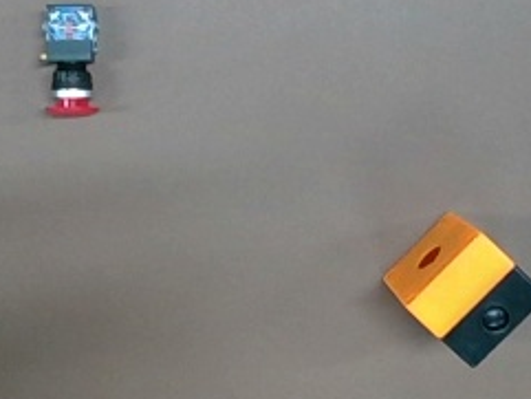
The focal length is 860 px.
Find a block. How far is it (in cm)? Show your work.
Pixel: (461, 287)
Endpoints: (419, 242), (507, 331)
Apparent size = √((507 - 419)² + (331 - 242)²) = 125 px
True size ≈ 8.7 cm
Depth = focal length · true size / apparent size = 860 · 8.7 / 125 = 59.9 cm
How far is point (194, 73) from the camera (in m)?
0.629
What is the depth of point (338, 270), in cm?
64.9
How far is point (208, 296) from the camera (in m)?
0.655
